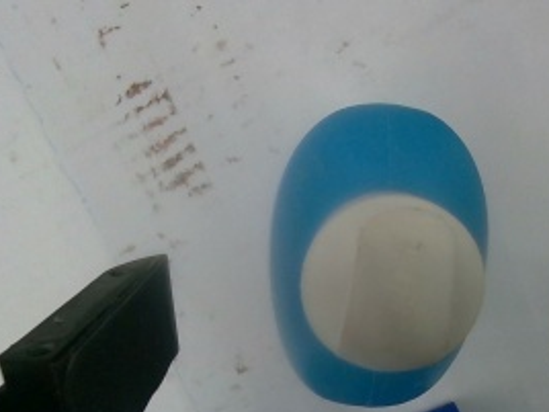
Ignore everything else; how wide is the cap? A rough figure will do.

~32 millimetres

